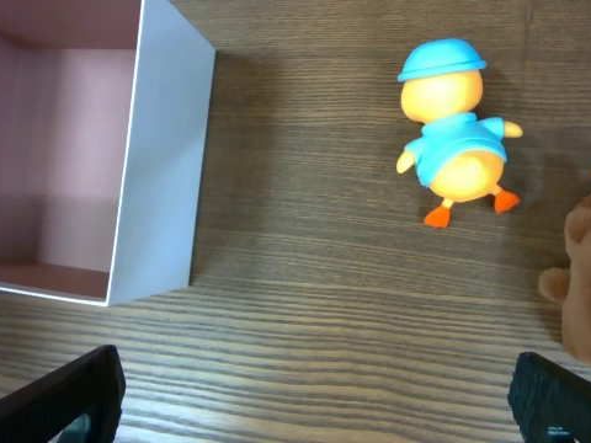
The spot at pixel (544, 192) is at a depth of 0.26 m.
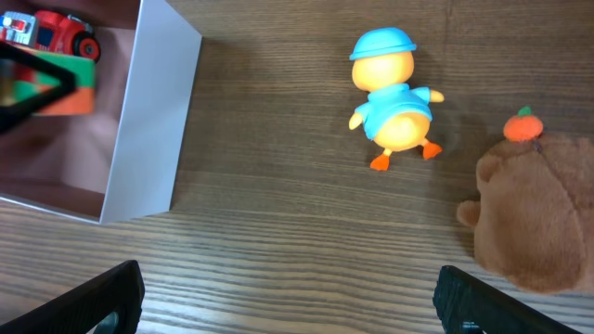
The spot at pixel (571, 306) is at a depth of 0.25 m.
